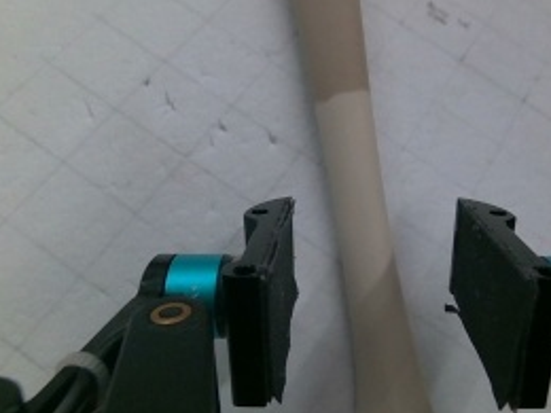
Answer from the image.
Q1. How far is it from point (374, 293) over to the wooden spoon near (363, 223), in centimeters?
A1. 1.8 cm

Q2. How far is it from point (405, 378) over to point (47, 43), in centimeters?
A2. 13.3 cm

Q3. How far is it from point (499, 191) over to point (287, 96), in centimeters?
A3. 6.8 cm

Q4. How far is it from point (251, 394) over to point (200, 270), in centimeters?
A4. 2.1 cm

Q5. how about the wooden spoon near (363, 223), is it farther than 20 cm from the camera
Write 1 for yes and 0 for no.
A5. 0

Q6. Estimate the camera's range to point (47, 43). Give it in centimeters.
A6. 13.8 cm

